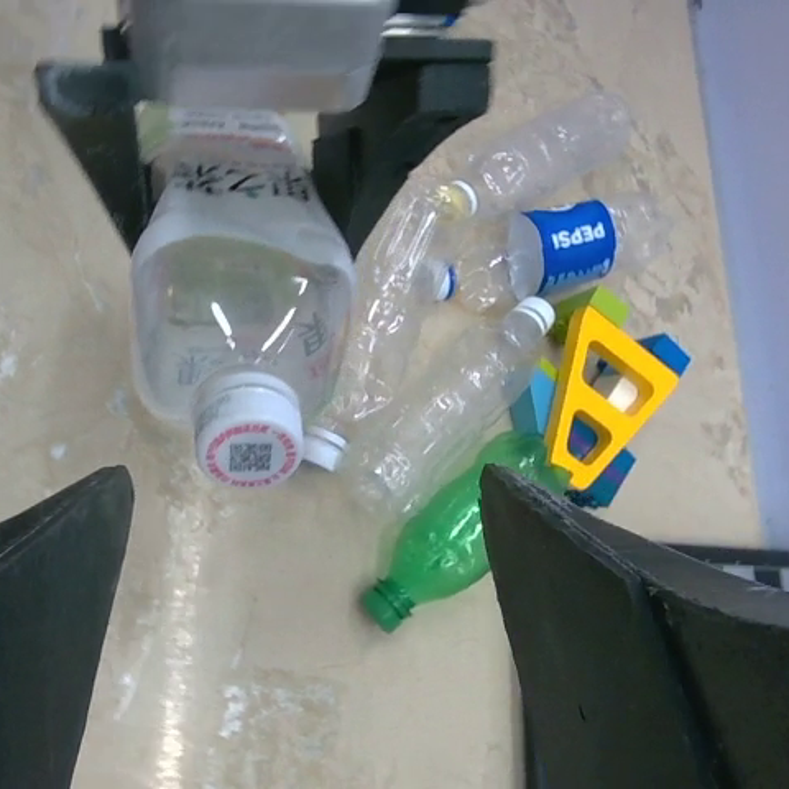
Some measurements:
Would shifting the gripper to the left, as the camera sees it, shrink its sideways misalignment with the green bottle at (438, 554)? no
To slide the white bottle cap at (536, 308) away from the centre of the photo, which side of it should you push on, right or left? left
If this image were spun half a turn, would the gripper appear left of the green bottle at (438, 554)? no
